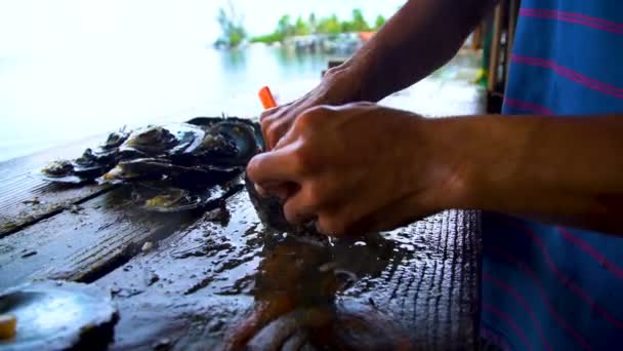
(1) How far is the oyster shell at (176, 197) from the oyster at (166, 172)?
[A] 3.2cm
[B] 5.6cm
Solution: [B] 5.6cm
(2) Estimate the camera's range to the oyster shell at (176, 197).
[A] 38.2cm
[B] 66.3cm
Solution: [B] 66.3cm
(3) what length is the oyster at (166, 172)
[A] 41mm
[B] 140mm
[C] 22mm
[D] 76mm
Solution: [B] 140mm
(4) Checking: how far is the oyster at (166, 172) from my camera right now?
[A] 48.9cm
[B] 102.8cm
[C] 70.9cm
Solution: [C] 70.9cm
